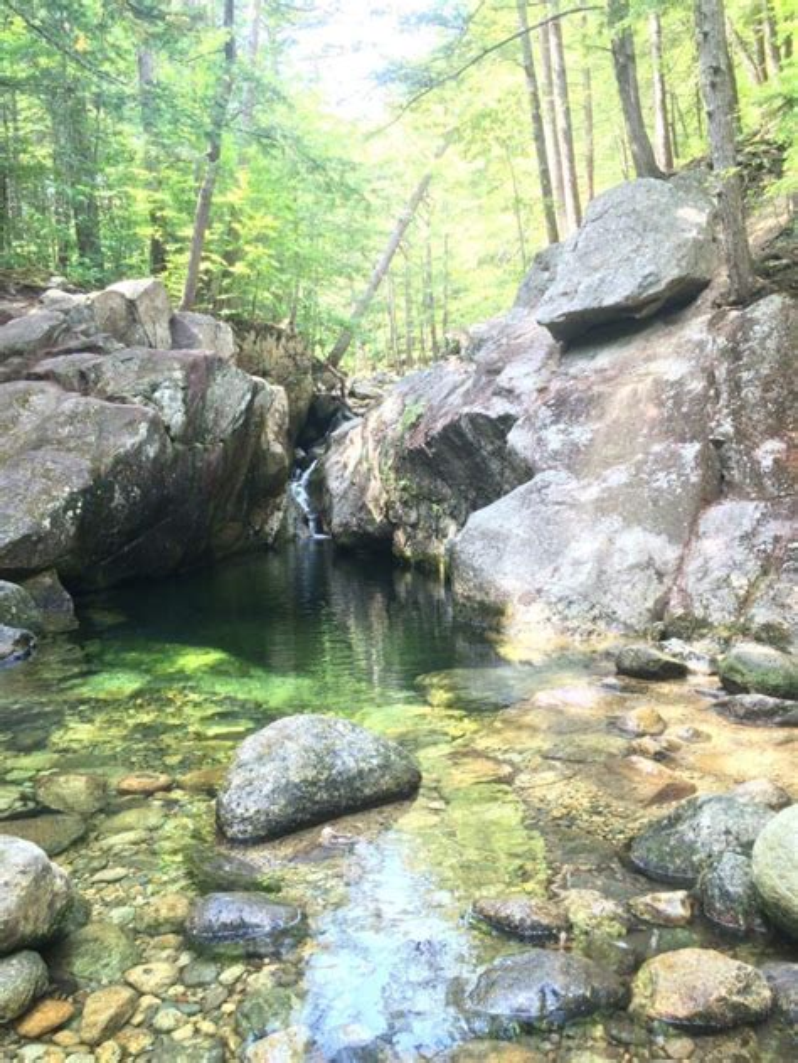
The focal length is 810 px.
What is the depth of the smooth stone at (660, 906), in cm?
410.2
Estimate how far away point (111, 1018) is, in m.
3.561
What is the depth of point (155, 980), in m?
3.799
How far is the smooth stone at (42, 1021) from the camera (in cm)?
350.4
